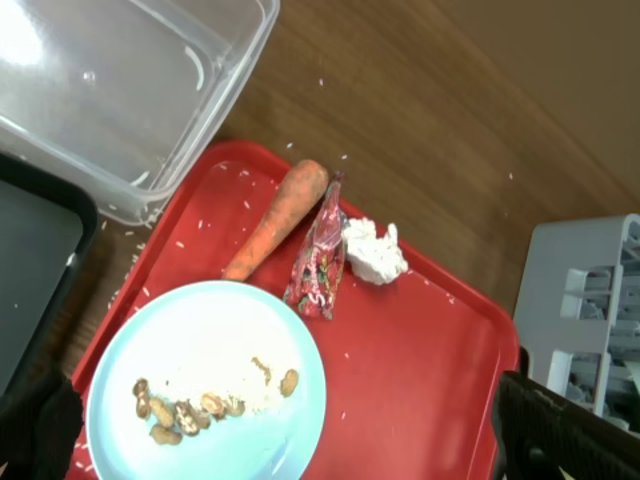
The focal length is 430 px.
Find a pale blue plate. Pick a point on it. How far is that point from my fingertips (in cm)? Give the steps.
Where the fingertips would meet: at (281, 394), depth ≈ 9.5 cm
Pale blue plate: at (260, 446), depth ≈ 35.2 cm
Ahead = object depth - fingertip depth = 35.2 - 9.5 = 25.7 cm
Right of the fingertips ≈ -2.0 cm
Down from the fingertips ≈ 13.3 cm
Distance = sqrt(ahead^2 + right^2 + down^2) = sqrt(25.7^2 + (-2.0)^2 + 13.3^2) = 29.0 cm
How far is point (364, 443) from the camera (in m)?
0.397
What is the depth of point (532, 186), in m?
0.559
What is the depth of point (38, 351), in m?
0.289
